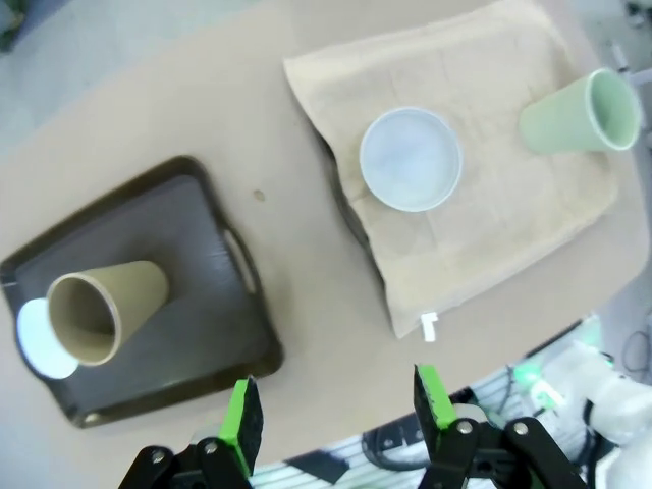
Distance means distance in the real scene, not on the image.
### Please estimate how far the spot at pixel (329, 368) lies from the spot at pixel (602, 385). No need to be exact. Use a full sentence.
Between the spot at pixel (329, 368) and the spot at pixel (602, 385), the distance is 481 millimetres.

### For this image, is the camera closer to the spot at pixel (339, 468) or not, when compared with the spot at pixel (606, 116)?
Nope.

### Estimate the distance from the camera to the spot at pixel (281, 239). No need to be exact. Use a full sentence.
The spot at pixel (281, 239) appears at a camera distance of 447 millimetres.

